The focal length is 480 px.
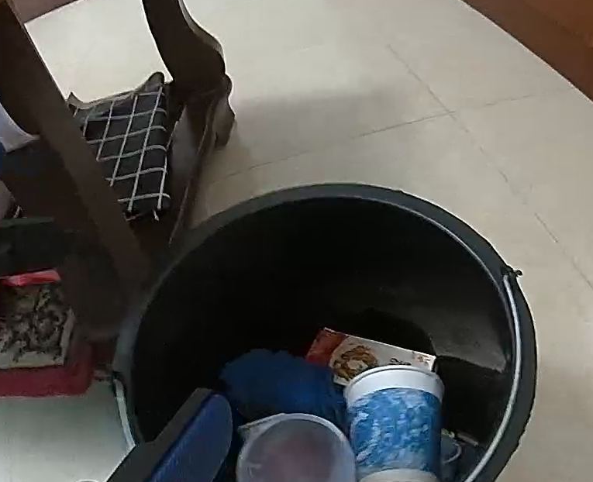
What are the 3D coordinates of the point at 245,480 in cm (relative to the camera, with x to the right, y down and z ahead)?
(-4.5, 16.5, 30.6)

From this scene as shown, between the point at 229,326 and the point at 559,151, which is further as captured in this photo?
the point at 559,151

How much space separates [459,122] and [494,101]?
9.6cm

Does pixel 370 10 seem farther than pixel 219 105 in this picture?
Yes

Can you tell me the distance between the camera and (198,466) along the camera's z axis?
97 mm

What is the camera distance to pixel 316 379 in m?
0.37

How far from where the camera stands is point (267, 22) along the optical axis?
114.1 centimetres

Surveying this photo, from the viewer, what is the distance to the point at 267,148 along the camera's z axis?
77.2 centimetres

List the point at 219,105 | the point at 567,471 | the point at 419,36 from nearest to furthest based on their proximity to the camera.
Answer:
the point at 567,471 < the point at 219,105 < the point at 419,36

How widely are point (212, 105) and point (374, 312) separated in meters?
0.47

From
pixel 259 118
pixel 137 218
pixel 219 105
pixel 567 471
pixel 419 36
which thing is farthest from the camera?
pixel 419 36

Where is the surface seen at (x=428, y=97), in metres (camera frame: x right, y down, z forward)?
(0.224, -0.257, 0.795)

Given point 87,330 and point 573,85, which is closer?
point 87,330

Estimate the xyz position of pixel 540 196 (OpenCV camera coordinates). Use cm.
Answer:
(33.4, -6.5, 59.5)

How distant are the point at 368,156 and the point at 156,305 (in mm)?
486

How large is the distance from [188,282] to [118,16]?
1.54 m

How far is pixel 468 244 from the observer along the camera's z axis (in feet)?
0.88

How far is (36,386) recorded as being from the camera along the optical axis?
44.5cm

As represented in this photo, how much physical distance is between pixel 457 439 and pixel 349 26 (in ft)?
3.17

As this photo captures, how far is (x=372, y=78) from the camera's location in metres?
0.86

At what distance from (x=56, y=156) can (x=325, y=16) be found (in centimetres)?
95.0

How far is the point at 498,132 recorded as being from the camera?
0.70 meters

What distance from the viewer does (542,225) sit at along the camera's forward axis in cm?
56.2
